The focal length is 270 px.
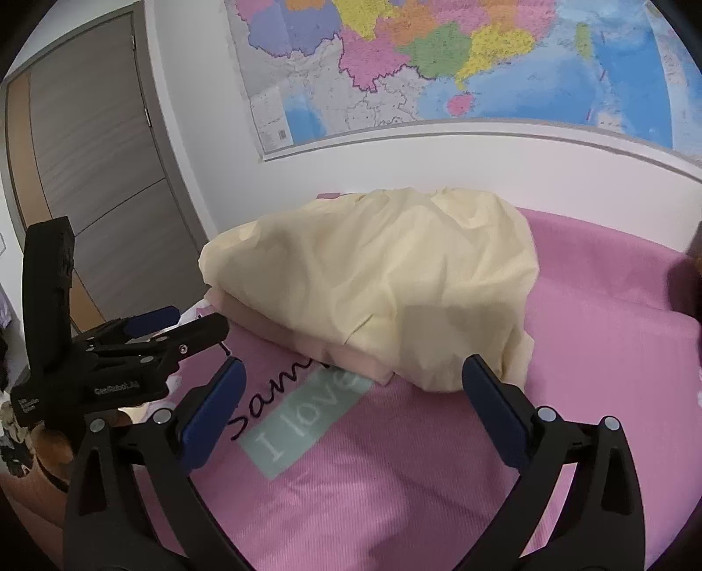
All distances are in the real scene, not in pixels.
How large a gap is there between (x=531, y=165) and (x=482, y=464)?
293 mm

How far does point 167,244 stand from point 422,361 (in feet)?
3.709

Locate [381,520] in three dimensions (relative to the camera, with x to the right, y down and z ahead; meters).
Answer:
(0.016, 0.137, 0.118)

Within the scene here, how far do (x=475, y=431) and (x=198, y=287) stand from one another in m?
1.193

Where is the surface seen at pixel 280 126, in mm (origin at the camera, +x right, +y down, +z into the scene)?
(-151, -333, 462)

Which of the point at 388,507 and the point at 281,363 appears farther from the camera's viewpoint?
the point at 281,363

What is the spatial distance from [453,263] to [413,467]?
145mm

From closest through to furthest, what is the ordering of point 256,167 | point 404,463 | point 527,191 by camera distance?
1. point 404,463
2. point 527,191
3. point 256,167

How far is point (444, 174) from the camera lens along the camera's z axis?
1.051ft

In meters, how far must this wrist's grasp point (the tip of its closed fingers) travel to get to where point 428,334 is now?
0.058

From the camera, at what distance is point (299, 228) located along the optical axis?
0.263 m

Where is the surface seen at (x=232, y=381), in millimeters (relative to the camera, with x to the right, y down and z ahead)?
(-47, 35, 92)

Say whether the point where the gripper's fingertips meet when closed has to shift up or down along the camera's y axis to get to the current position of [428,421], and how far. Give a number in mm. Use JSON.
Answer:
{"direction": "down", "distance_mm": 53}

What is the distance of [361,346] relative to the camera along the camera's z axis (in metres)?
0.176

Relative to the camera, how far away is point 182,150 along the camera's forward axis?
0.834 meters

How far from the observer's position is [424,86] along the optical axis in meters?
0.253

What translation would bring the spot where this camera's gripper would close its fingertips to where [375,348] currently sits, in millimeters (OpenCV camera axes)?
(13, 1, 43)

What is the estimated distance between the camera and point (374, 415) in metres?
0.181

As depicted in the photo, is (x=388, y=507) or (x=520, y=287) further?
(x=520, y=287)

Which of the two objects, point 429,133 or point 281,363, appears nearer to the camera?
point 281,363

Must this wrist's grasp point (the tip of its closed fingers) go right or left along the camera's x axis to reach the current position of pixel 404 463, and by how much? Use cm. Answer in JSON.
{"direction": "right", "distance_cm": 3.1}

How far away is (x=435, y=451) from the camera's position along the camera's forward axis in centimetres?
14.7

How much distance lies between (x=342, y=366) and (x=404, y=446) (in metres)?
0.083

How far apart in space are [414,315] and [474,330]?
40 mm

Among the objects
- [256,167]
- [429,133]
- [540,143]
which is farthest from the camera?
[256,167]

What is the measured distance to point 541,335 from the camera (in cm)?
18.8

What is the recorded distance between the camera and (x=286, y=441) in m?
0.176
